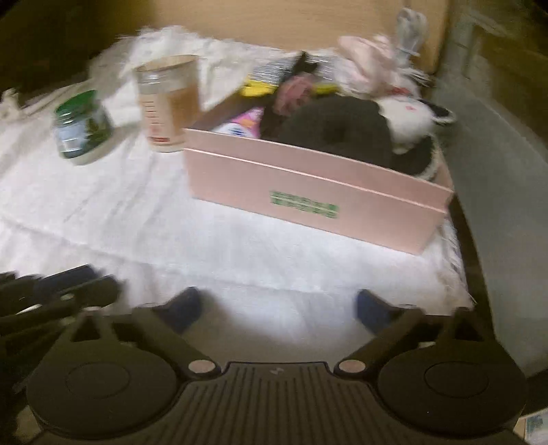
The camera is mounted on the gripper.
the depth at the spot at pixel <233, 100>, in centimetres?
Roughly 21.0 centimetres.

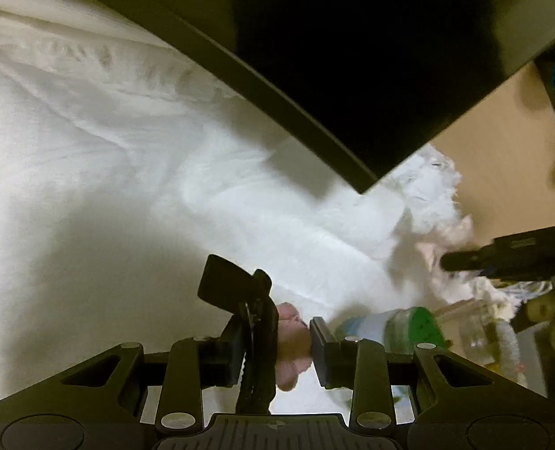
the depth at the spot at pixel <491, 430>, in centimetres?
Roughly 4.7 centimetres.

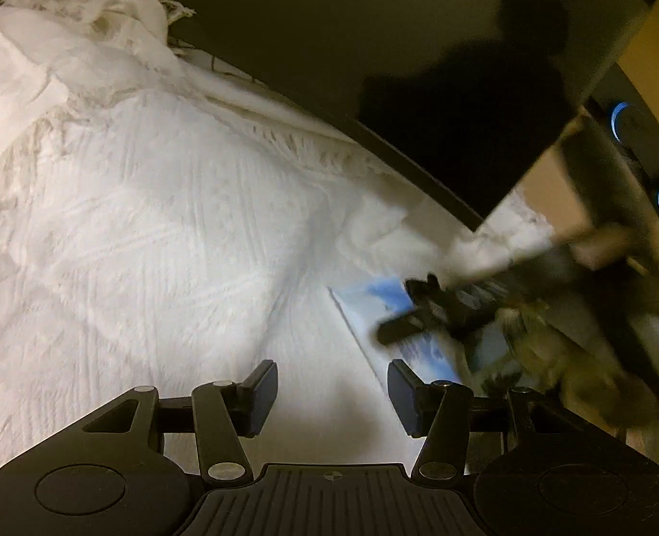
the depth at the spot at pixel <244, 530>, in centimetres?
Roughly 4.4 centimetres.

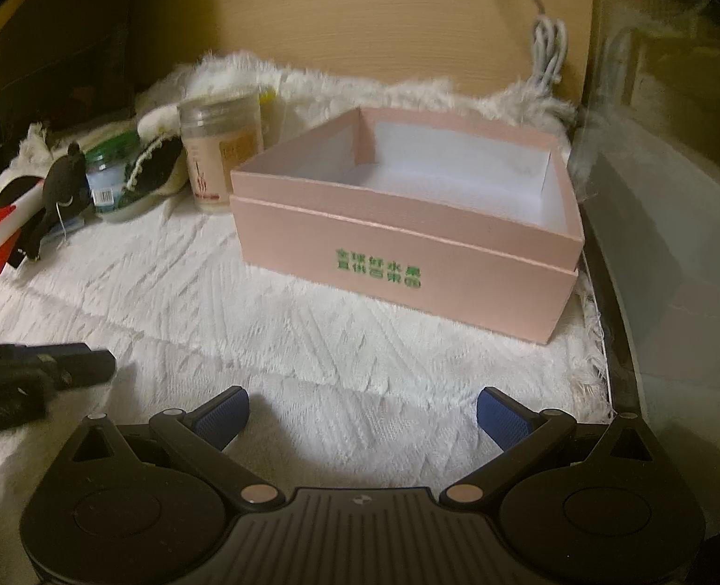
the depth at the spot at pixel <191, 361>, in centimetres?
Roughly 16.0 centimetres.

